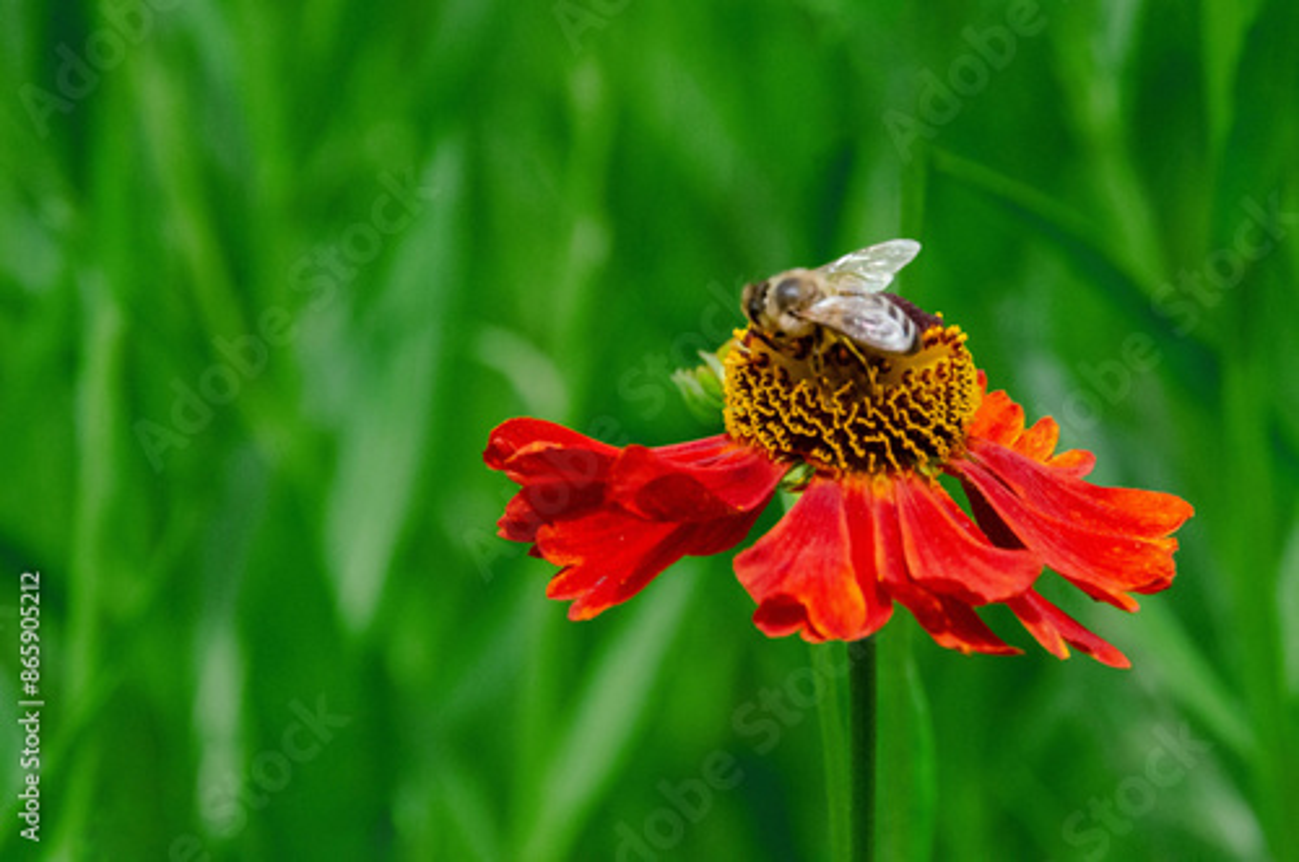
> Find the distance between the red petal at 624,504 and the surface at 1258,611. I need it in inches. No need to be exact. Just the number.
3
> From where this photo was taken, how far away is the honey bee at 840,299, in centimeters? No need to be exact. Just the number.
18
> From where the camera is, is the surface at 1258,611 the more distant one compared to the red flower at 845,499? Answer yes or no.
Yes.
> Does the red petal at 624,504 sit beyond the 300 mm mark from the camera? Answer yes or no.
No.
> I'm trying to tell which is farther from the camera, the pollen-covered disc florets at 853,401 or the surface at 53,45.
surface at 53,45
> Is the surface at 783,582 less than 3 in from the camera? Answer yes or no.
No.
